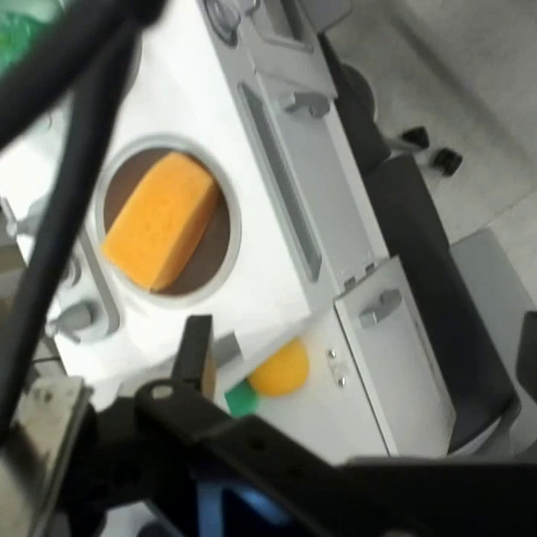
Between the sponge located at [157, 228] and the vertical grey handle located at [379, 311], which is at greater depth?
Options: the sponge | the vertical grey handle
the vertical grey handle
